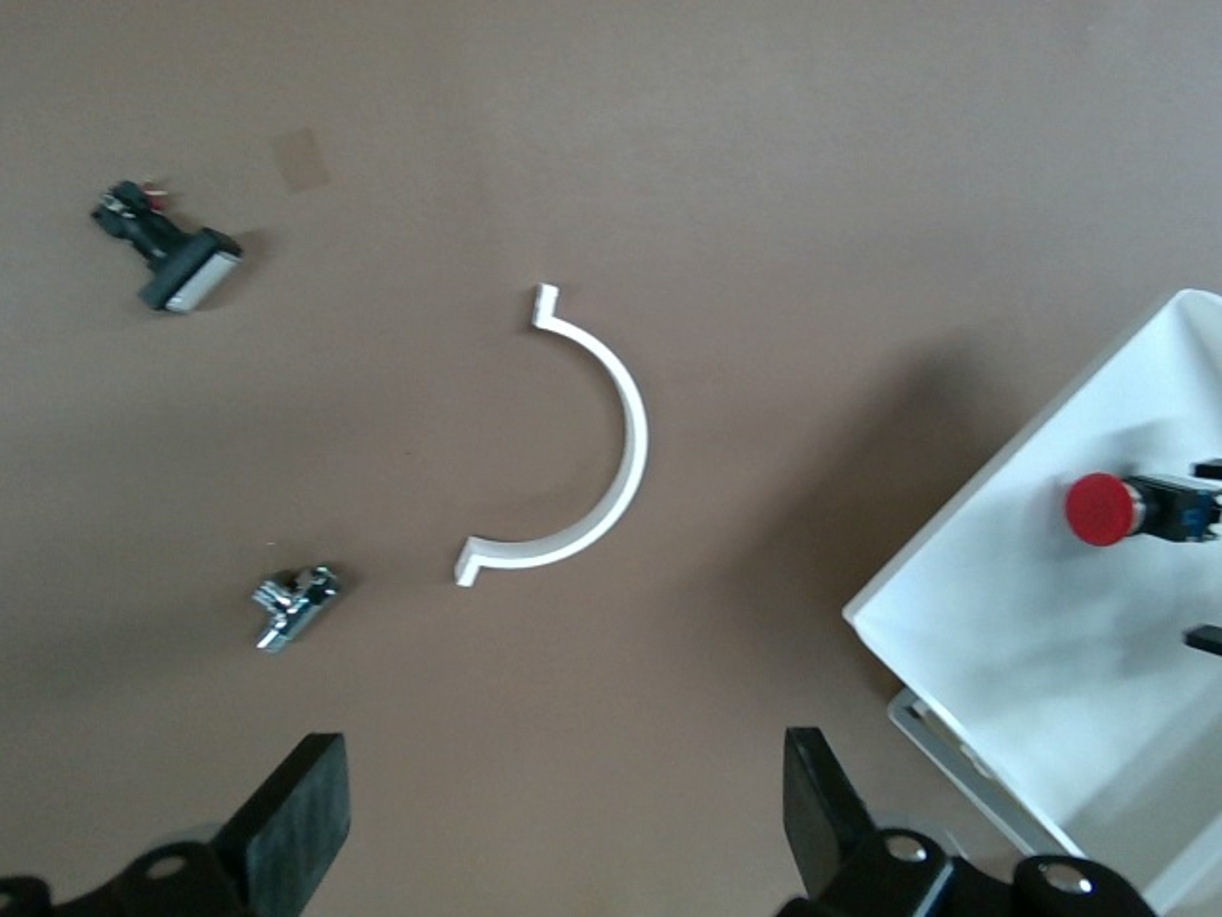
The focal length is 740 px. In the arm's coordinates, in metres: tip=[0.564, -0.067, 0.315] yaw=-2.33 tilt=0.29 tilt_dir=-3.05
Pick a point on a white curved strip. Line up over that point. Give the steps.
White curved strip: at (482, 553)
Where the gripper would land: (487, 433)
Offset right in the image ≈ -0.009 m
Offset up in the image ≈ -0.073 m
Image right, in the arm's axes = (cos(yaw), sin(yaw)) = (cos(-2.33), sin(-2.33)) = (-0.688, -0.725)
Image up, in the arm's axes = (-sin(yaw), cos(yaw)) = (0.725, -0.688)
Move = offset right × image right + offset up × image up = -0.009 × (-0.688, -0.725) + (-0.073) × (0.725, -0.688) = (-0.047, 0.057) m
Goal = tip + move = (0.564, -0.067) + (-0.047, 0.057) = (0.517, -0.010) m
Distance to move = √((-0.047)² + 0.057²) = 0.074 m
Already lined up (within 0.02 m)? 0.074 ≥ 0.02, so no
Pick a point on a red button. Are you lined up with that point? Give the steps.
Red button: at (1100, 505)
Where the gripper would land: (487, 433)
Offset right in the image ≈ 0.307 m
Offset up in the image ≈ -0.024 m
Image right, in the arm's axes = (cos(yaw), sin(yaw)) = (cos(-2.33), sin(-2.33)) = (-0.688, -0.725)
Image up, in the arm's axes = (-sin(yaw), cos(yaw)) = (0.725, -0.688)
Move = offset right × image right + offset up × image up = 0.307 × (-0.688, -0.725) + (-0.024) × (0.725, -0.688) = (-0.229, -0.206) m
Goal = tip + move = (0.564, -0.067) + (-0.229, -0.206) = (0.335, -0.273) m
Distance to move = √((-0.229)² + (-0.206)²) = 0.308 m
Lined up (within 0.02 m)? 0.308 ≥ 0.02, so no
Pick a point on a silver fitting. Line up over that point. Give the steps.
Silver fitting: at (298, 597)
Where the gripper would land: (487, 433)
Offset right in the image ≈ -0.119 m
Offset up in the image ≈ -0.088 m
Image right, in the arm's axes = (cos(yaw), sin(yaw)) = (cos(-2.33), sin(-2.33)) = (-0.688, -0.725)
Image up, in the arm's axes = (-sin(yaw), cos(yaw)) = (0.725, -0.688)
Move = offset right × image right + offset up × image up = -0.119 × (-0.688, -0.725) + (-0.088) × (0.725, -0.688) = (0.018, 0.147) m
Goal = tip + move = (0.564, -0.067) + (0.018, 0.147) = (0.582, 0.080) m
Distance to move = √(0.018² + 0.147²) = 0.148 m
Already lined up (within 0.02 m)? 0.148 ≥ 0.02, so no
